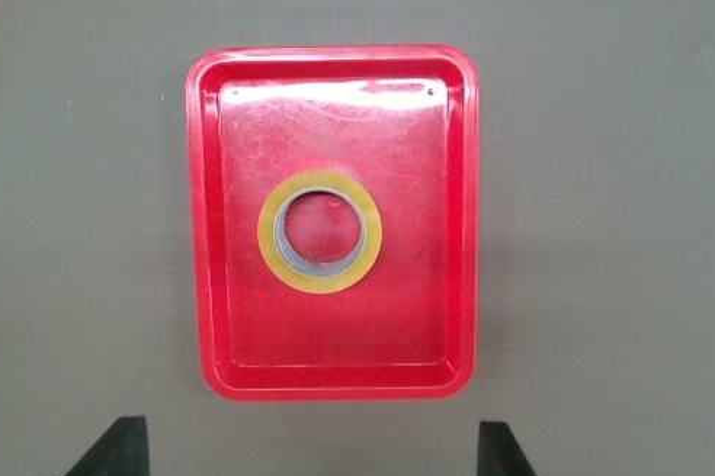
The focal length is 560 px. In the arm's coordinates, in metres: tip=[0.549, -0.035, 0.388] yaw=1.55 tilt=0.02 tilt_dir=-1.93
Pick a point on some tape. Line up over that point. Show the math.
Tape: at (268, 232)
Where the gripper would land: (346, 247)
Gap right in the picture ≈ -0.068 m
Gap up in the picture ≈ 0.021 m
Picture right, in the arm's axes = (cos(yaw), sin(yaw)) = (cos(1.55), sin(1.55)) = (0.021, 1.000)
Picture up, in the arm's axes = (-sin(yaw), cos(yaw)) = (-1.000, 0.021)
Move = gap right × picture right + gap up × picture up = -0.068 × (0.021, 1.000) + 0.021 × (-1.000, 0.021) = (-0.022, -0.068) m
Goal = tip + move = (0.549, -0.035) + (-0.022, -0.068) = (0.527, -0.103) m
Distance to move = √((-0.022)² + (-0.068)²) = 0.071 m
Lined up to begin with (within 0.02 m)? 0.071 ≥ 0.02, so no
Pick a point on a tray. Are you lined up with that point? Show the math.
Tray: at (324, 331)
Where the gripper would land: (346, 247)
Gap right in the picture ≈ -0.023 m
Gap up in the picture ≈ -0.086 m
Picture right, in the arm's axes = (cos(yaw), sin(yaw)) = (cos(1.55), sin(1.55)) = (0.021, 1.000)
Picture up, in the arm's axes = (-sin(yaw), cos(yaw)) = (-1.000, 0.021)
Move = gap right × picture right + gap up × picture up = -0.023 × (0.021, 1.000) + (-0.086) × (-1.000, 0.021) = (0.086, -0.025) m
Goal = tip + move = (0.549, -0.035) + (0.086, -0.025) = (0.635, -0.060) m
Distance to move = √(0.086² + (-0.025)²) = 0.090 m
Lined up (within 0.02 m)? 0.090 ≥ 0.02, so no
